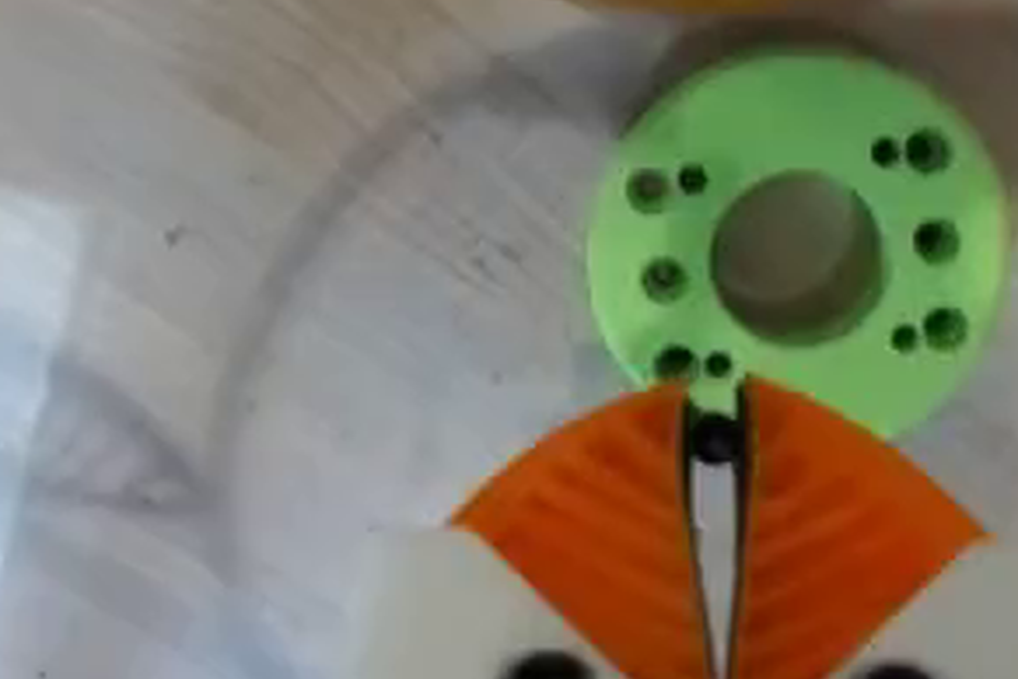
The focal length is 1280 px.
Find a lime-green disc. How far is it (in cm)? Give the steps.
Pixel: (802, 218)
Opposite edges: (601, 203), (1005, 266)
Size in the image = √((1005 - 601)² + (266 - 203)²) = 409 px
True size ≈ 8.6 cm
Distance from the camera = focal length × true size / size in the image = 1280 × 8.6 / 409 = 26.9 cm
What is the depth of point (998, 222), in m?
0.27
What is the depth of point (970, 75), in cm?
28.2
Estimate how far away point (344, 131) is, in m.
0.28
